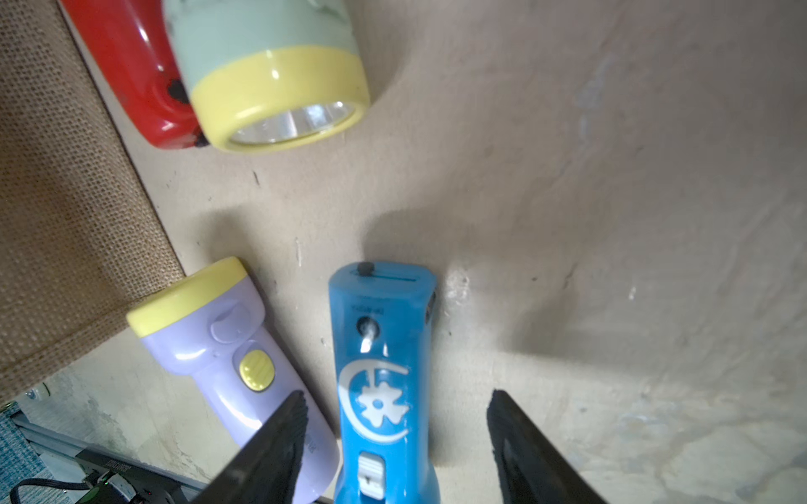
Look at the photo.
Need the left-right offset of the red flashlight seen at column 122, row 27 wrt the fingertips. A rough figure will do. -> Left by 8 cm.
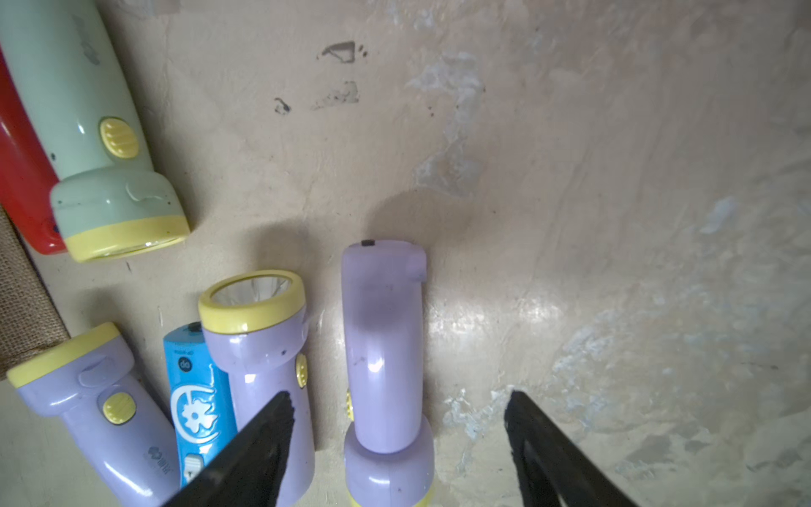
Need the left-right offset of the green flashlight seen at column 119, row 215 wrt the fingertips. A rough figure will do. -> Left by 12 cm.
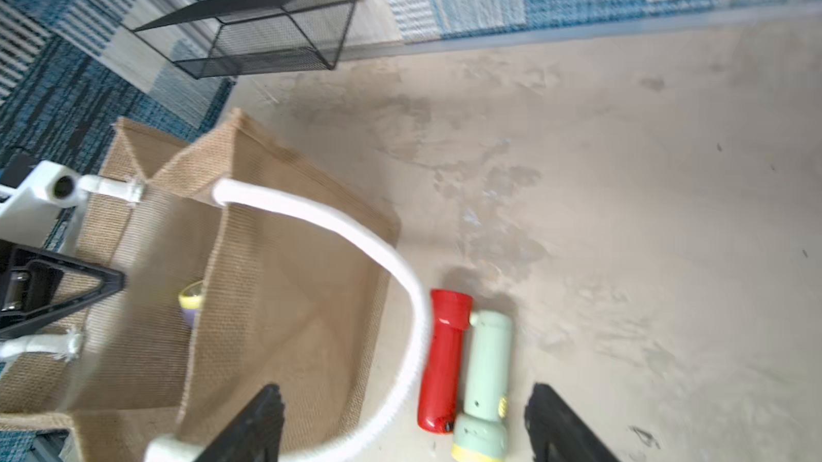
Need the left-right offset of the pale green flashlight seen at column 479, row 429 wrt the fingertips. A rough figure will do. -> Right by 6 cm.
